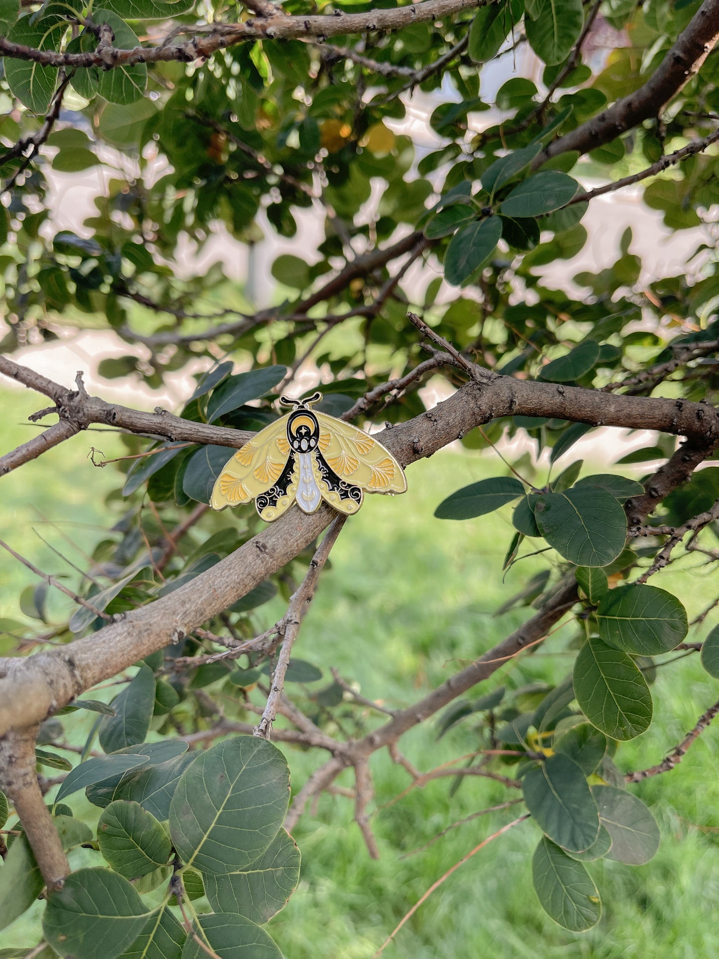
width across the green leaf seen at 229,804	1.2 inches
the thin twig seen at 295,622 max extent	2.3 inches
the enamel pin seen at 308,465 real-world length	1.9 inches
